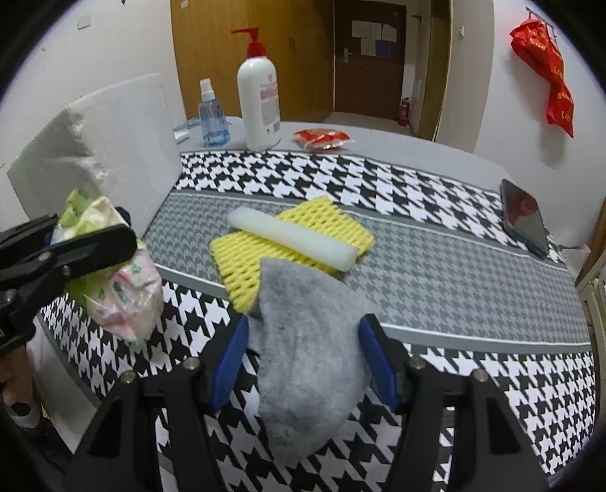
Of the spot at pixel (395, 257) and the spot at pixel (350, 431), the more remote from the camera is the spot at pixel (395, 257).
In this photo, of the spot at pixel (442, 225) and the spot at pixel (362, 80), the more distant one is the spot at pixel (362, 80).
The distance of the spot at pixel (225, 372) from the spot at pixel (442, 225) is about 22.1 cm.
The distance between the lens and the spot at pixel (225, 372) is 7.7 cm.
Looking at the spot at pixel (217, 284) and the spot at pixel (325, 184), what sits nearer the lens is the spot at pixel (217, 284).
